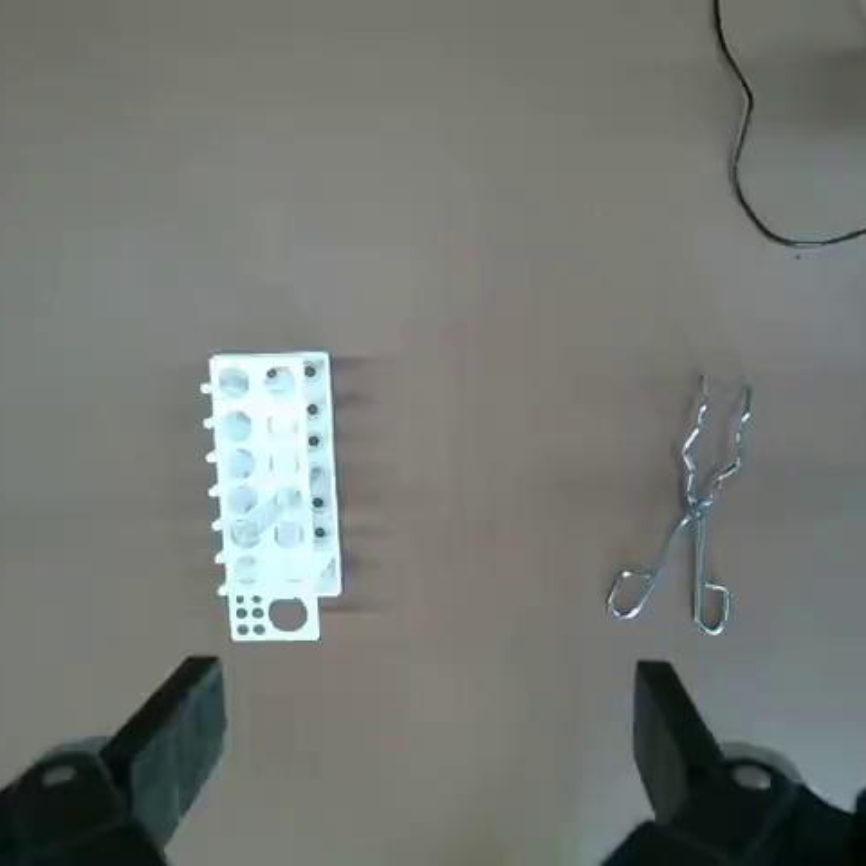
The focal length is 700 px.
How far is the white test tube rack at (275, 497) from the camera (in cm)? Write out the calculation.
True span ≈ 22.1 cm
Edges: (266, 353), (280, 640)
Span in pixels = sqrt((280 - 266)^2 + (640 - 353)^2) = 287 px
Distance from the camera = focal length * true span / span in pixels = 700 * 22.1 / 287 = 53.9 cm
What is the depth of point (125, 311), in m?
0.60
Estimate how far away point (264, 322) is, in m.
0.60
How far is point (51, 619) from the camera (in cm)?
65.2
